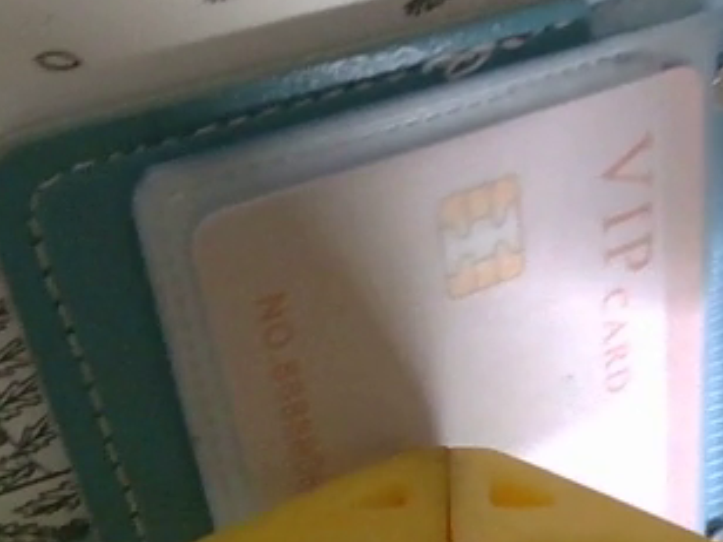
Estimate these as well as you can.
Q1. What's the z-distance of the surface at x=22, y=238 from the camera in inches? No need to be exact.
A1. ~3 in

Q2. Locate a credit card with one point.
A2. x=423, y=299

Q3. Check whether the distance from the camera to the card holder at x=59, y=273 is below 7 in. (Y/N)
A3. Y

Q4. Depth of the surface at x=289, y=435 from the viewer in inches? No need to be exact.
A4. ~4 in

